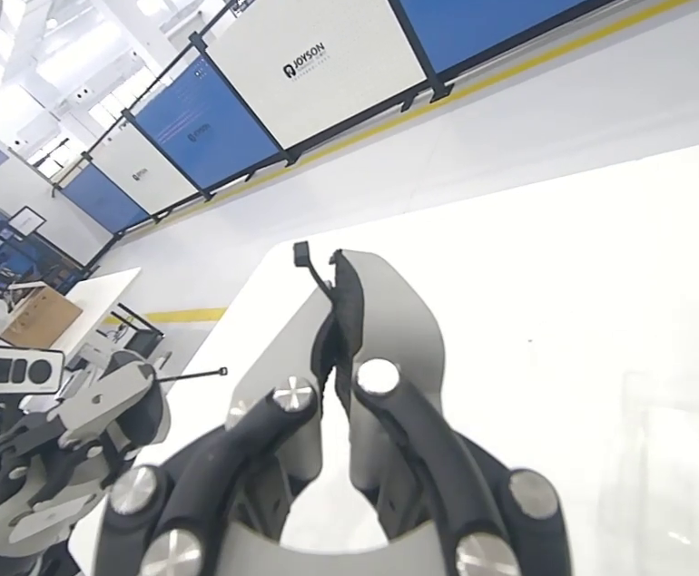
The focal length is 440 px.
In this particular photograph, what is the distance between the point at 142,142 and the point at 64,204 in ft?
6.103

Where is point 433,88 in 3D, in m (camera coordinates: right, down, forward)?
(0.519, -1.198, 2.441)

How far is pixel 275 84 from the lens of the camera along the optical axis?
9.008ft

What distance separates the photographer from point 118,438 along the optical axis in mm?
241

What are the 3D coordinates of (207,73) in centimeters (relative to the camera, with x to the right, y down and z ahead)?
(-98.1, -152.4, 285.1)

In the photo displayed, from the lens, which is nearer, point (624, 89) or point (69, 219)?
point (624, 89)

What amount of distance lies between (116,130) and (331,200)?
8.248 feet

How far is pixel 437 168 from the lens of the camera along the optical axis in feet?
6.428

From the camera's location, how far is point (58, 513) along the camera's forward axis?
224 millimetres

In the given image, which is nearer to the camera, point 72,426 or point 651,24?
point 72,426

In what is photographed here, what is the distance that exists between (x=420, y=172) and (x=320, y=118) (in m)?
1.172

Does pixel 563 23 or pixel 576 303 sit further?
pixel 563 23

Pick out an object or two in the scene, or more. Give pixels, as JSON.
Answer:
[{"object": "black zip tie", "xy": [303, 258]}]

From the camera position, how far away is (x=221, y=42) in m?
2.638

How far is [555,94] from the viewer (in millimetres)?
1775

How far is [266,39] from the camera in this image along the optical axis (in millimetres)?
2526

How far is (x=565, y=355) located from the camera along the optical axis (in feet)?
1.092

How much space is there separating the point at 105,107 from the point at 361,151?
3.882 meters
